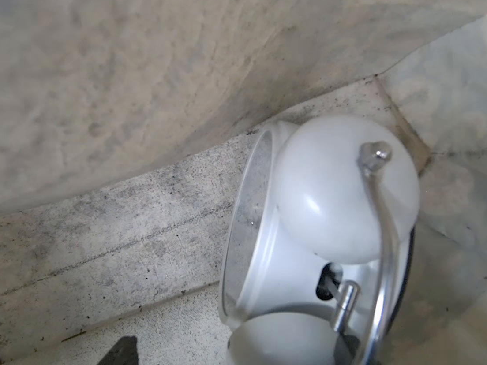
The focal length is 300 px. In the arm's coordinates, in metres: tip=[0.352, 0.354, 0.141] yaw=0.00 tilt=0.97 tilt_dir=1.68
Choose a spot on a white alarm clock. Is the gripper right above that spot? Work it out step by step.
White alarm clock: pixel (307, 247)
Going straight down, the gripper lands at: (241, 346)
Error right in the picture: about 0.023 m
Error up in the picture: about 0.026 m
Picture right, in the arm's axes = (cos(yaw), sin(yaw)) = (cos(0.00), sin(0.00)) = (1.000, 0.000)
Picture up, in the arm's axes = (-sin(yaw), cos(yaw)) = (0.000, 1.000)
Move = error right * picture right + error up * picture up = 0.023 * (1.000, 0.000) + 0.026 * (0.000, 1.000) = (0.023, 0.026) m
New position = tip + move = (0.352, 0.354) + (0.023, 0.026) = (0.375, 0.380) m
Distance to move = sqrt(0.023^2 + 0.026^2) = 0.035 m
Lined up (within 0.02 m)? 0.035 >= 0.02, so no
